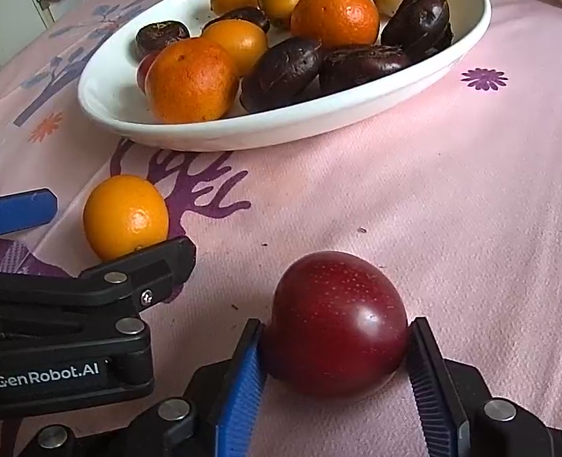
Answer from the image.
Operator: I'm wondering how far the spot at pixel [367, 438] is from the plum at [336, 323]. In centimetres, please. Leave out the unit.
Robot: 3.9
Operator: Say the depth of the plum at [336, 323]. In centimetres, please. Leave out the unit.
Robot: 9.8
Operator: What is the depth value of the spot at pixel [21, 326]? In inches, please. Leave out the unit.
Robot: 3.6
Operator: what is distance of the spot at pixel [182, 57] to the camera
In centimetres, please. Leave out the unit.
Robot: 18.1
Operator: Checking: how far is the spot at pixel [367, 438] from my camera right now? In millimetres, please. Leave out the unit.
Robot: 107
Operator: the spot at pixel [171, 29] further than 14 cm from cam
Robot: Yes
